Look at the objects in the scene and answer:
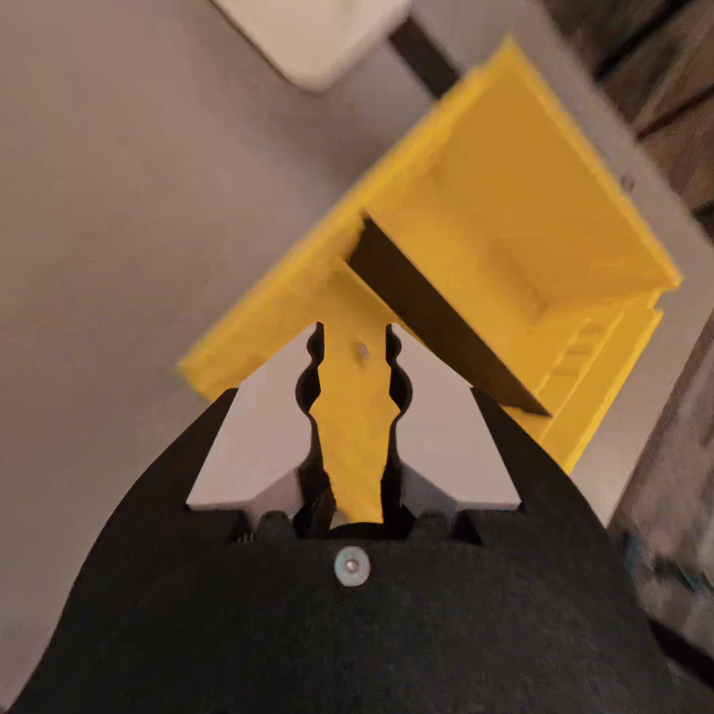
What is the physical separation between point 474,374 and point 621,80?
199.9cm

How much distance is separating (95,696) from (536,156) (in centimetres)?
31.9

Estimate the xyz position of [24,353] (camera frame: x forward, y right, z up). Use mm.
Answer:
(207, -225, 2)

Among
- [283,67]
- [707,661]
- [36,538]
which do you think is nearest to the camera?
[36,538]

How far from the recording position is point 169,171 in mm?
234

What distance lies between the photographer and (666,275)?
0.757ft

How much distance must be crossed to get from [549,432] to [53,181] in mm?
397

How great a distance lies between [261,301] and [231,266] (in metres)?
0.117

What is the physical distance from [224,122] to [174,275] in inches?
5.20

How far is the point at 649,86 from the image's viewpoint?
141.5cm

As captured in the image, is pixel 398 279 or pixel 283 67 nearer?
pixel 398 279

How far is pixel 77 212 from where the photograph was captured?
21.7 centimetres

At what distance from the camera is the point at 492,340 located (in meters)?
0.304

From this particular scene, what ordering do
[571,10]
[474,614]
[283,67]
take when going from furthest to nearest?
[571,10]
[283,67]
[474,614]

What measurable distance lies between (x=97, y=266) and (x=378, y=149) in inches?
9.89

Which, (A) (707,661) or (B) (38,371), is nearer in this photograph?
(B) (38,371)

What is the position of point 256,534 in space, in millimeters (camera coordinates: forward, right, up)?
(65, -21, -38)

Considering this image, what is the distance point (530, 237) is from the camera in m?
0.280

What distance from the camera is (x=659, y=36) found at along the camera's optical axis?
144.5 cm

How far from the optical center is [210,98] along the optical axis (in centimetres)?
24.3

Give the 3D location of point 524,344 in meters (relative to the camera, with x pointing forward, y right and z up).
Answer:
(0.311, 0.172, 0.013)

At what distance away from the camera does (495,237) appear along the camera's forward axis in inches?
11.98

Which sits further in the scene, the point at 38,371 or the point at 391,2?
the point at 391,2
